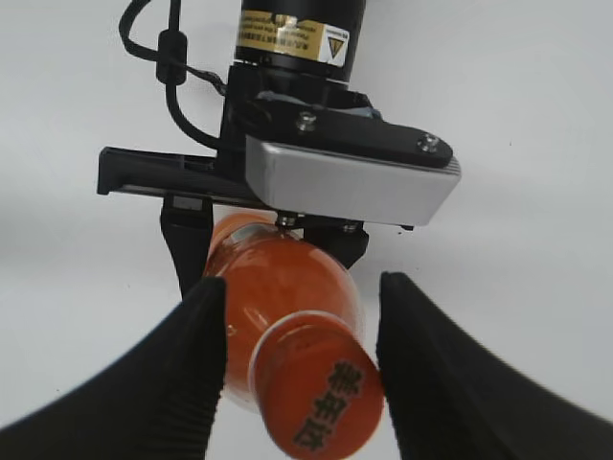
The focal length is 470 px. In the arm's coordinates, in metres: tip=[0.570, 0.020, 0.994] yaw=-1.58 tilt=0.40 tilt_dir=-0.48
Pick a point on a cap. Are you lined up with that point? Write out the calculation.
Cap: at (330, 406)
Going straight down, the gripper lands at: (304, 311)
Error right in the image ≈ 0.003 m
Error up in the image ≈ -0.018 m
Image right, in the arm's axes = (cos(yaw), sin(yaw)) = (cos(-1.58), sin(-1.58)) = (-0.009, -1.000)
Image up, in the arm's axes = (-sin(yaw), cos(yaw)) = (1.000, -0.009)
Move = error right * image right + error up * image up = 0.003 * (-0.009, -1.000) + (-0.018) * (1.000, -0.009) = (-0.018, -0.003) m
Goal = tip + move = (0.570, 0.020) + (-0.018, -0.003) = (0.552, 0.017) m
Length of the move = sqrt((-0.018)^2 + (-0.003)^2) = 0.018 m
Lined up (within 0.02 m)? 0.018 < 0.02, so yes
